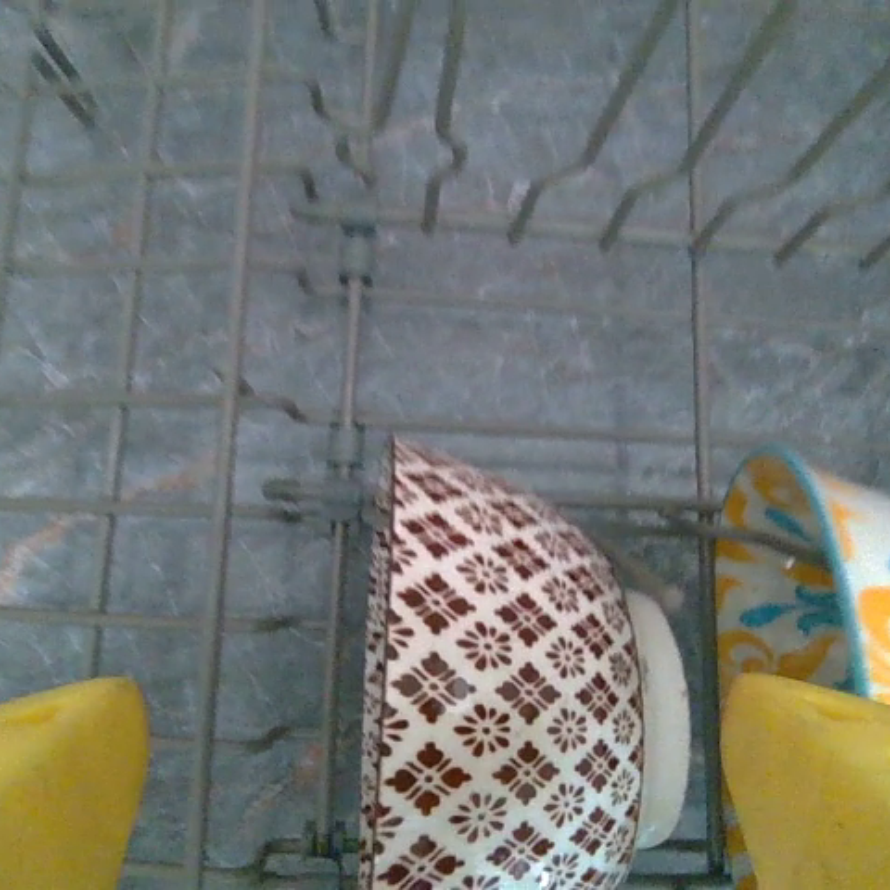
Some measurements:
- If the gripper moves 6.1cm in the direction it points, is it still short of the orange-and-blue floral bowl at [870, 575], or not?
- no
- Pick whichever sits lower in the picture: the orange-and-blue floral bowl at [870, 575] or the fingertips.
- the fingertips
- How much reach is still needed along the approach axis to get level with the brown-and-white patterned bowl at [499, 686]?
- 1.5cm
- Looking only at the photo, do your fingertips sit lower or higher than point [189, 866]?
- higher
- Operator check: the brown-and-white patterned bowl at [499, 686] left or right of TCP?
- right
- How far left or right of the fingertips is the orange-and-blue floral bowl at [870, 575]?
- right: 7.5cm
